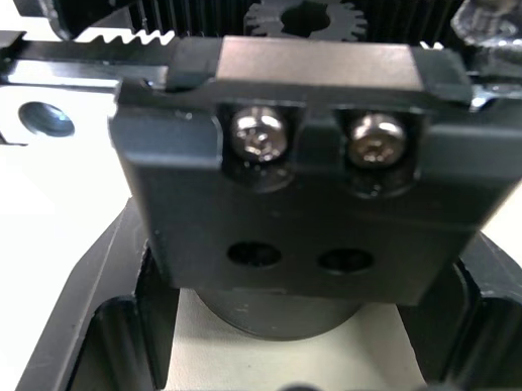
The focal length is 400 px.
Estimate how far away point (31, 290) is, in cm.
9.0
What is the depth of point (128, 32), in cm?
6.3
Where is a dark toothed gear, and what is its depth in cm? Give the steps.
Location: (307, 15)
Opposite edges: (248, 11), (365, 19)
Apparent span = √((365 - 248)² + (19 - 11)²) = 117 px
Real span ≈ 1.6 cm
Depth = focal length · real span / apparent span = 400 · 1.6 / 117 = 5.5 cm
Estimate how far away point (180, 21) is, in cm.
6.3
